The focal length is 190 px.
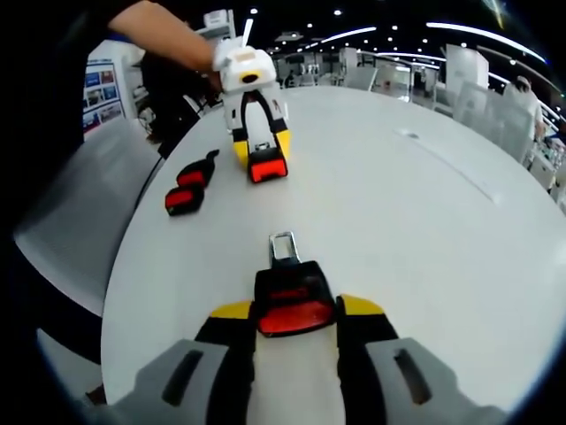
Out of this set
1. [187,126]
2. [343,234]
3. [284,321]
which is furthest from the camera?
[187,126]

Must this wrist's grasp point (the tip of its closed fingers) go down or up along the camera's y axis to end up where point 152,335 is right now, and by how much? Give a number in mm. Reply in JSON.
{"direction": "down", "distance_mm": 45}

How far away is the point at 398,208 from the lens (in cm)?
18.9

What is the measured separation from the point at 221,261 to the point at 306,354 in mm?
112

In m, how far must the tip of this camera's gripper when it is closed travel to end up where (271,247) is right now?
0.058

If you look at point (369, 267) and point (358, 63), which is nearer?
point (369, 267)

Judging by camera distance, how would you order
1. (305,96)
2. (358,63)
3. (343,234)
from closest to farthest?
1. (343,234)
2. (305,96)
3. (358,63)

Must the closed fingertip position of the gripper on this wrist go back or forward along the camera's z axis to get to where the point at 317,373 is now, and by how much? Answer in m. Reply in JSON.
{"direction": "back", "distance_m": 0.036}

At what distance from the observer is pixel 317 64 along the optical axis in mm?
4514

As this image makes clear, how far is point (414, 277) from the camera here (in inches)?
5.02

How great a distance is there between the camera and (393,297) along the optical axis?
0.395ft

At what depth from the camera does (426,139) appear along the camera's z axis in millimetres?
344

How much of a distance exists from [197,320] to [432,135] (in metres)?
0.622

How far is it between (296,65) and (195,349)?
6730 mm

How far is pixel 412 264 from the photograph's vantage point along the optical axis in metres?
0.137

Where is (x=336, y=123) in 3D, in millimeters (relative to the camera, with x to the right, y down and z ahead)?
(124, -245, 436)

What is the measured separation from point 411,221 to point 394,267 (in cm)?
6.6

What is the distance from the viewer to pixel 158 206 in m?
0.252

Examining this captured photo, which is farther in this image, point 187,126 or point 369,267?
point 187,126

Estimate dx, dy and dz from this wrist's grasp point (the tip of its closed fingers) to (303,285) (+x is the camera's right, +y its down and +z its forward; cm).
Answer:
(0.5, -2.0, -1.6)

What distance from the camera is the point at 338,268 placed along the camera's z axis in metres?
0.148

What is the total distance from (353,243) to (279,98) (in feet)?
0.750

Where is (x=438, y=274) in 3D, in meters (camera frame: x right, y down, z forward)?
(0.134, 0.052, 0.123)

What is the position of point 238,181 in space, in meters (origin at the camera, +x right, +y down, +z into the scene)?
(-0.075, -0.052, 0.265)

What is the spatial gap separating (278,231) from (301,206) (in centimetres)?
4.3

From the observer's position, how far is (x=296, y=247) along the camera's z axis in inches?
6.64

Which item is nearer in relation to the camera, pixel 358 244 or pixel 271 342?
pixel 271 342
